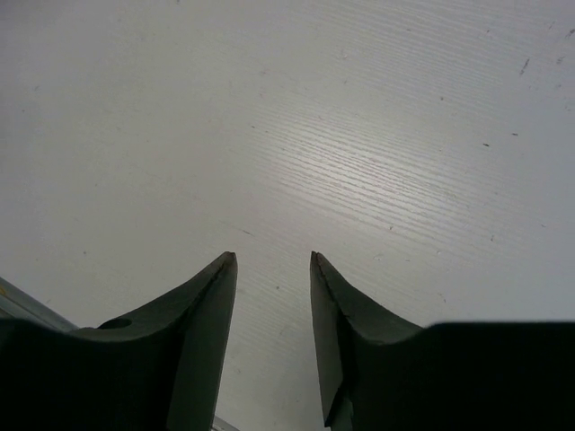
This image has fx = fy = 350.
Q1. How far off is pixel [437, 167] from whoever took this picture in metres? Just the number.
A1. 0.280

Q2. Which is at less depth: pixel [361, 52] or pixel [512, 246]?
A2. pixel [512, 246]

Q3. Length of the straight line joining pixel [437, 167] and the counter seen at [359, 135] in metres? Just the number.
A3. 0.069

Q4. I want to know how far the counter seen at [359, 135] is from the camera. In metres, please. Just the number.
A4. 0.298

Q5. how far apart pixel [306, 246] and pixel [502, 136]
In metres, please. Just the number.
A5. 0.177

